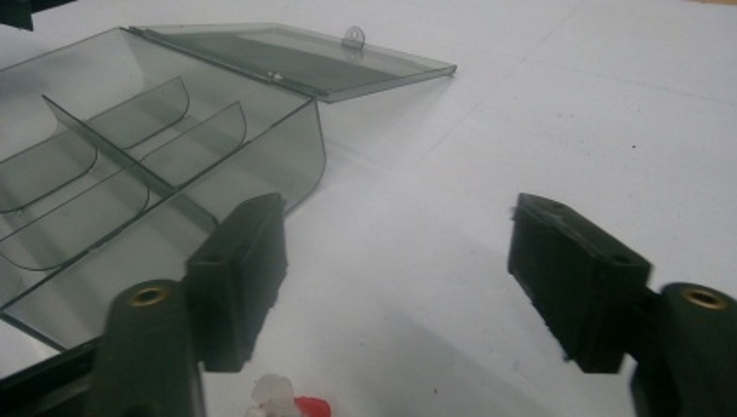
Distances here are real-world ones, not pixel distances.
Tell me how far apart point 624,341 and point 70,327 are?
0.465 ft

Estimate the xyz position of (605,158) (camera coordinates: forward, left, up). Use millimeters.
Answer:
(183, -116, 24)

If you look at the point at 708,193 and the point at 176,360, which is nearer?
the point at 176,360

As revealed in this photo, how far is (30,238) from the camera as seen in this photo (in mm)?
176

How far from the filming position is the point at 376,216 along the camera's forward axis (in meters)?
0.168

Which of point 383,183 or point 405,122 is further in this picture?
point 405,122

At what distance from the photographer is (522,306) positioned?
0.133 metres

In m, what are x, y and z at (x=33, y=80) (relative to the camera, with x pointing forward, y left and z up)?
(0.222, 0.197, 0.075)

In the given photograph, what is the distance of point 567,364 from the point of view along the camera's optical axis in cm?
11.9

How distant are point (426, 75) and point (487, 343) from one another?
0.541 feet

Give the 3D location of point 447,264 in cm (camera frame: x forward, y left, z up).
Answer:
(14.8, -3.1, -2.2)

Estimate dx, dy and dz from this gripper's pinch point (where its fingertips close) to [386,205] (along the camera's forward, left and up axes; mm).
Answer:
(60, 0, 8)

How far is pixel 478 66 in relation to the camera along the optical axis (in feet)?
0.842

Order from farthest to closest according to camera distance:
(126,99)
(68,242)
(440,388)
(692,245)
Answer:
(126,99)
(68,242)
(692,245)
(440,388)

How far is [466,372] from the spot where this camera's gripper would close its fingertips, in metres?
0.051

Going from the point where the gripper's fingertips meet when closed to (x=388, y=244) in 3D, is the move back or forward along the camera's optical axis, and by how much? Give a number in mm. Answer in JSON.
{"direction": "forward", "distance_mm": 44}

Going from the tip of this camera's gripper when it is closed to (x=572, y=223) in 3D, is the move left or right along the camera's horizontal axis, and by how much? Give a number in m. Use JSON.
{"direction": "right", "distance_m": 0.035}

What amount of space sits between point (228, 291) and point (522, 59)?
260 millimetres

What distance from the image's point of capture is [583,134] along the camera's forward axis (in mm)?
197

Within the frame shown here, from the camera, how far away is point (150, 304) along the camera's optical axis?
62 millimetres

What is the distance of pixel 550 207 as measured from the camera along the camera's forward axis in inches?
3.50

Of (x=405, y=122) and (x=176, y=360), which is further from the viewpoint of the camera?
(x=405, y=122)

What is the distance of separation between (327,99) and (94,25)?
36.8 cm

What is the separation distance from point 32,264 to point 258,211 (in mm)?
146

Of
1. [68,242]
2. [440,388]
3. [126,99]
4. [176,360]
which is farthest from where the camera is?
[126,99]

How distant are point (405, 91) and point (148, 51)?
0.163 m

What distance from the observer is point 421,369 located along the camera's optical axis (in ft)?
0.397
